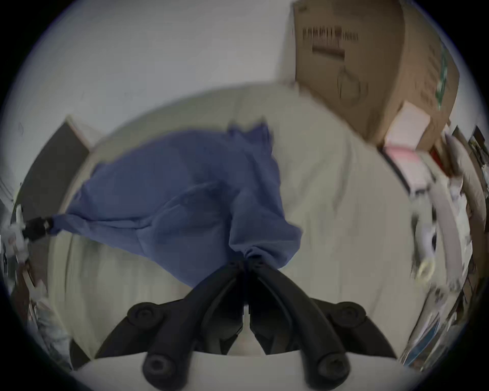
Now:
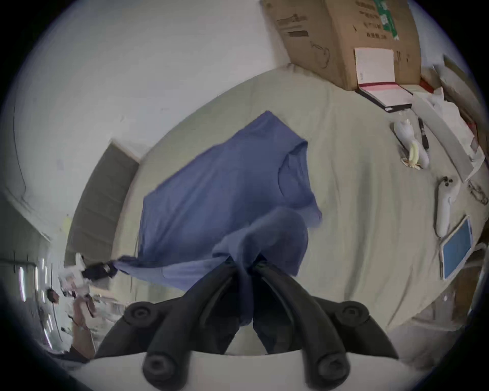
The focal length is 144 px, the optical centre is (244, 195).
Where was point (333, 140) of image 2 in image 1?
[355, 242]
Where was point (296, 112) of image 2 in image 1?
[301, 159]
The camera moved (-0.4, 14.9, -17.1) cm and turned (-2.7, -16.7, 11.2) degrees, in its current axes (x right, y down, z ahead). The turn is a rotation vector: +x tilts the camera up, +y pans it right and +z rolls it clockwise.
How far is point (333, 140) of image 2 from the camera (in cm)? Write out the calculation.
Same point in image 1: (355, 242)
Lens distortion: too large to triangulate
Depth by eye ≈ 27.5 cm
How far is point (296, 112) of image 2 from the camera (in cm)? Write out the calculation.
Same point in image 1: (301, 159)
Lens distortion: too large to triangulate
Depth by eye ≈ 37.5 cm
